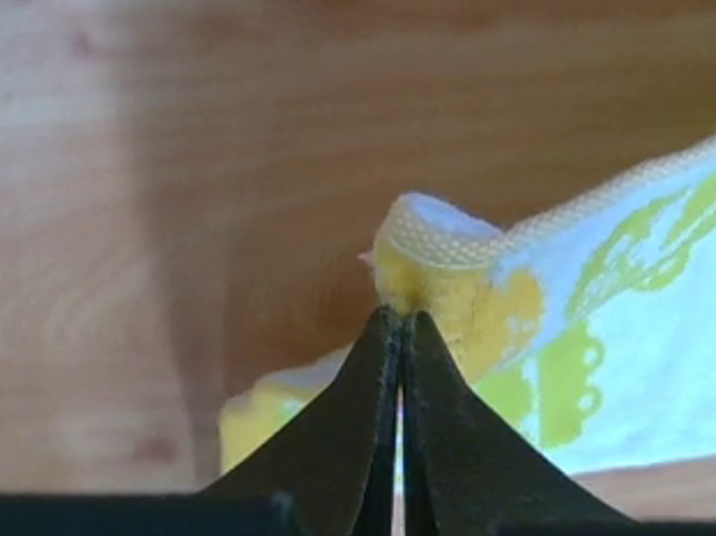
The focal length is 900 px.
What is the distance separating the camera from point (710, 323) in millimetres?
331

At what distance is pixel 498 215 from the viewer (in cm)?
29.6

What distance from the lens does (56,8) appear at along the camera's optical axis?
23.6cm

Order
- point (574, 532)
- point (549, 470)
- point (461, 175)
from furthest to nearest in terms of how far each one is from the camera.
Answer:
point (461, 175)
point (549, 470)
point (574, 532)

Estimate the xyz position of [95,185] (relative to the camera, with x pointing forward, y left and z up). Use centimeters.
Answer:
(26.3, 7.6, 2.4)

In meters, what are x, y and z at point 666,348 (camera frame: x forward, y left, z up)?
(0.333, -0.116, -0.030)

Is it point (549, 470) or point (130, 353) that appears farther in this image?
point (130, 353)

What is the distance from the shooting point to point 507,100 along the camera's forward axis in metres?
0.276

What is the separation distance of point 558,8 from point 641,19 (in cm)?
2.9

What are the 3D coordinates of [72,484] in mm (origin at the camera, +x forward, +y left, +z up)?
(312, 96, -72)

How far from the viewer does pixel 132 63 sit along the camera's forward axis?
0.248 meters

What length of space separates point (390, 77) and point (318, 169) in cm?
3.6

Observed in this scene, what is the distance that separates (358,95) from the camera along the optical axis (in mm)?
265

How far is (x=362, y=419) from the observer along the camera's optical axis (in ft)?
0.322

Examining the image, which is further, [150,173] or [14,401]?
[14,401]

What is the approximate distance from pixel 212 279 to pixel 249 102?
60mm

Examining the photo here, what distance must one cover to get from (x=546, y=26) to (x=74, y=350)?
0.178 m

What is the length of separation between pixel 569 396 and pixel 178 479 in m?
0.144

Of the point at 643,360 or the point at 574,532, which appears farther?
the point at 643,360

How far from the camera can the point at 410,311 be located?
15.3cm

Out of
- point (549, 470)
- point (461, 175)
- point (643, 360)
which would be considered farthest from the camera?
point (643, 360)

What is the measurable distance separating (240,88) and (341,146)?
0.036 metres

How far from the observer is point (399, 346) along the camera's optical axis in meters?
0.127
